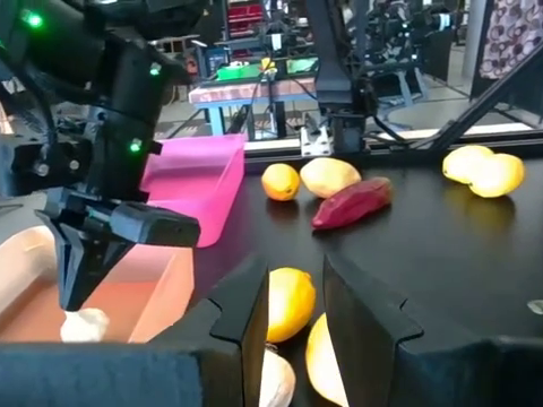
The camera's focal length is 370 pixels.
Operator: How far off is the surface at (97,135) from the garlic bulb seen at (84,326) (millimeters)? Digits only.
Robot: 158
Operator: Say which is more distant from the camera: the surface at (183,282) or the surface at (511,391).
Robot: surface at (183,282)
Operator: Measure the straight-line distance from the surface at (302,95) to the surface at (511,391). Answer in millimeters. Digits only.
Robot: 1621
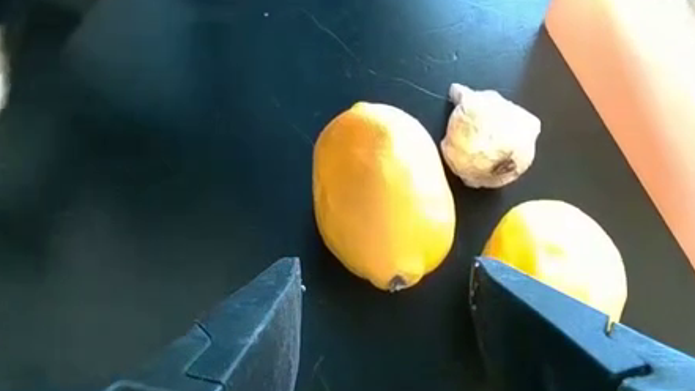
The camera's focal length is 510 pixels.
Operator: How far off is the lemon seen at (383,194) from the surface at (410,213) (millimeters)? Digits only.
Robot: 11
Operator: Say which is more distant from the camera: the surface at (528,96) or the lemon seen at (383,194).
Robot: surface at (528,96)
Operator: Measure the straight-line distance from the surface at (215,11) to the surface at (560,320). Answer in millimeters. Digits only.
Robot: 251
